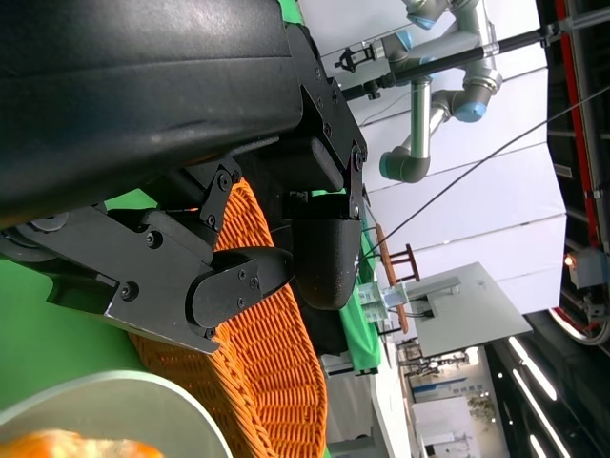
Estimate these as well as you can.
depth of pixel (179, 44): 7cm.
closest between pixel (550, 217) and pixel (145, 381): Pixel (145, 381).
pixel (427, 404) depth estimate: 501cm.
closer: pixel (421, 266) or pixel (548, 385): Pixel (421, 266).
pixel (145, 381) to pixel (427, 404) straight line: 561cm.
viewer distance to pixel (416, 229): 197cm.
